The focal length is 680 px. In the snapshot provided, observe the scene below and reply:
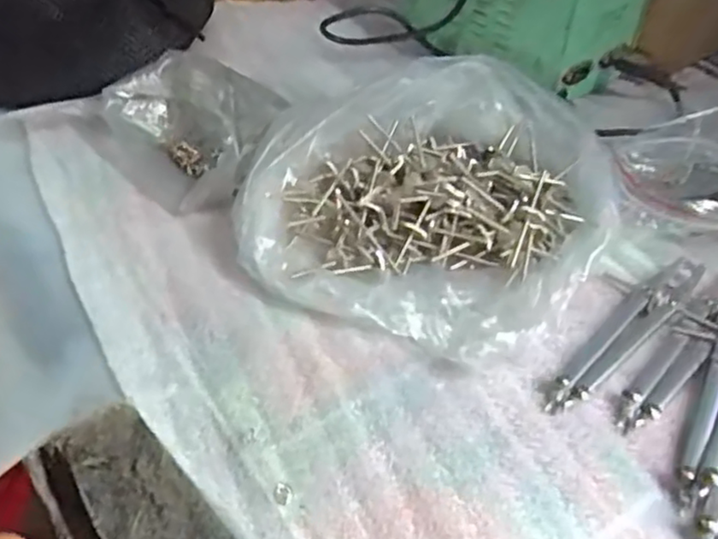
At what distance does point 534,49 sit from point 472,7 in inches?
2.13

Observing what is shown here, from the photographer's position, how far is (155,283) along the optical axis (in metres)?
0.354

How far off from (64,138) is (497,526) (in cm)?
36.2

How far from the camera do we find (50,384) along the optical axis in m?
0.301

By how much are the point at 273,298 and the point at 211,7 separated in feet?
0.983

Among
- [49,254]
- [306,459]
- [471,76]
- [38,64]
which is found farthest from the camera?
[38,64]

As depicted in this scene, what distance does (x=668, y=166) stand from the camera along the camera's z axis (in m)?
0.415

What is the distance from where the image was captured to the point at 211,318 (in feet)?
1.105

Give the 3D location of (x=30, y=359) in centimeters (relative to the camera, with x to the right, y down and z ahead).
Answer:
(-15.2, 4.2, 31.5)

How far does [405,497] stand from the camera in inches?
10.59

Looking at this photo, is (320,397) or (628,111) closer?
(320,397)

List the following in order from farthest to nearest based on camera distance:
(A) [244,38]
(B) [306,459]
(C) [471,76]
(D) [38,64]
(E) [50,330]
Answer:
(A) [244,38]
(D) [38,64]
(C) [471,76]
(E) [50,330]
(B) [306,459]

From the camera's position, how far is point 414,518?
26.4 centimetres

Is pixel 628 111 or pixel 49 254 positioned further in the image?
pixel 628 111

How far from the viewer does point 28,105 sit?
45.1cm

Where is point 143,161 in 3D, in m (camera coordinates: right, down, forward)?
(-0.134, -0.067, 0.424)

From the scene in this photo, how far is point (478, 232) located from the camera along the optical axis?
1.174 feet

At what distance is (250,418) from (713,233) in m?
0.270

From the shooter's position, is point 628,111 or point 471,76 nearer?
point 471,76

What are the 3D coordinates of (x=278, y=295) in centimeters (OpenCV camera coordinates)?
(-4.0, 1.3, 34.0)

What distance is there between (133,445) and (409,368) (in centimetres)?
12.5

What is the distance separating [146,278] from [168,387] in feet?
0.246

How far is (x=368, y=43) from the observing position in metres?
0.520
